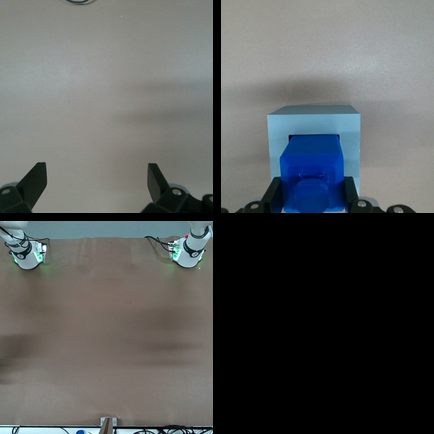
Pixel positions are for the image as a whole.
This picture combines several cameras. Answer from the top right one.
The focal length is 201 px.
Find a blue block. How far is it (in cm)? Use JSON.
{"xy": [313, 177], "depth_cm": 13.5}
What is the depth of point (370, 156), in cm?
28.3
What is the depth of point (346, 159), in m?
0.200
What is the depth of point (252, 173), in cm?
28.7
